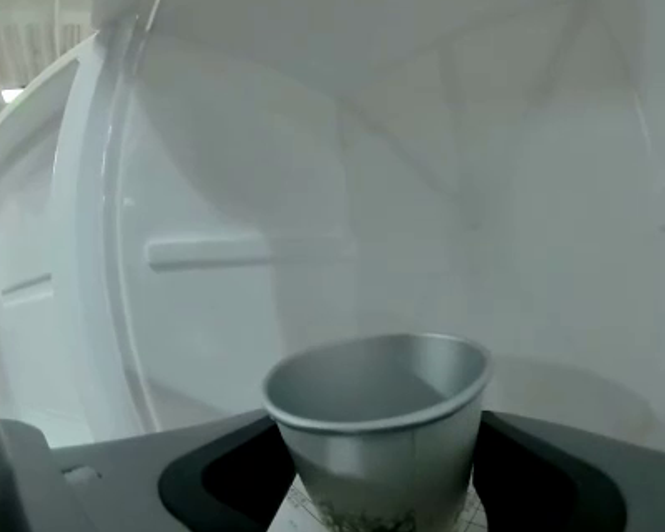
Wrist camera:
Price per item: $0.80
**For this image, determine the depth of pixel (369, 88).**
About 47.9 centimeters

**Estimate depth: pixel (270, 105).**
About 47.4 centimeters

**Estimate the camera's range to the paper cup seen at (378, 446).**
About 4.8 centimeters

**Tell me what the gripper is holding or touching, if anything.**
The gripper has a cup between its fingers.

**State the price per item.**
$0.80

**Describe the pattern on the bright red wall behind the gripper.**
The wall behind the gripper is not bright red; it is plain white or pale grey.

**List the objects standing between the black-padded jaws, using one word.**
Cup

